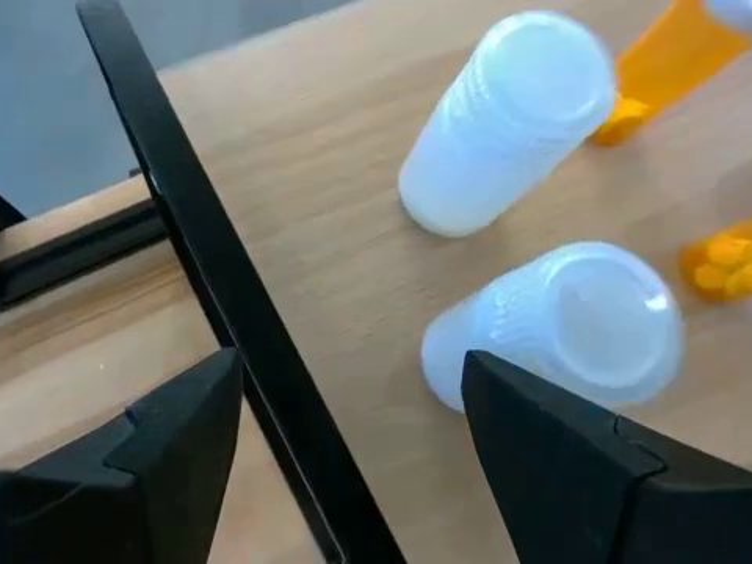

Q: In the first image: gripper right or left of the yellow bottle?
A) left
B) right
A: A) left
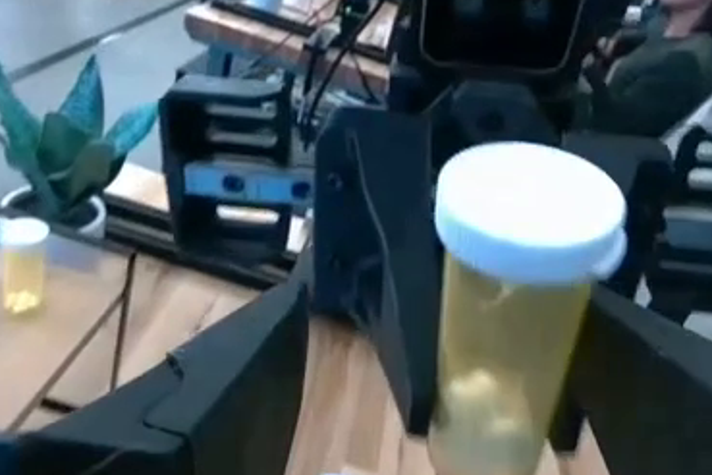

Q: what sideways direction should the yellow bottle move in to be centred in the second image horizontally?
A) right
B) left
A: B) left
